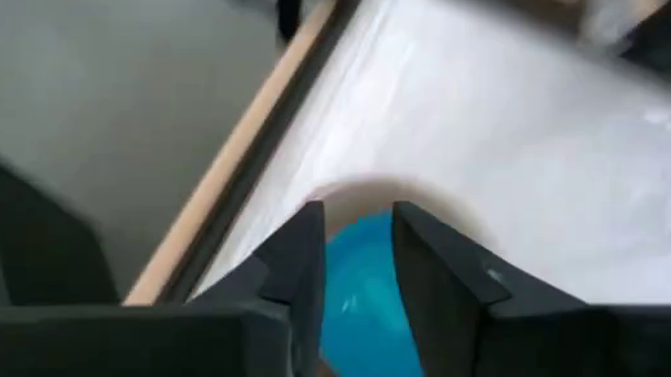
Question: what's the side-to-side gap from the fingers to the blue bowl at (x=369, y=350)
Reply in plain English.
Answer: The lateral offset of the blue bowl at (x=369, y=350) from the gripper fingertips is 2 centimeters right.

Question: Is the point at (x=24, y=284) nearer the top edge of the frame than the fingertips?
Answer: No.

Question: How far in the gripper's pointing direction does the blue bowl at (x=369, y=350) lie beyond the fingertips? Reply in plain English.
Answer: Looking down the gripper's axis, the fingertips are behind the blue bowl at (x=369, y=350) by 12 centimeters.

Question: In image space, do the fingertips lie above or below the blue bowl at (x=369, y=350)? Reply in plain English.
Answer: The fingertips appear above the blue bowl at (x=369, y=350) in the photo.

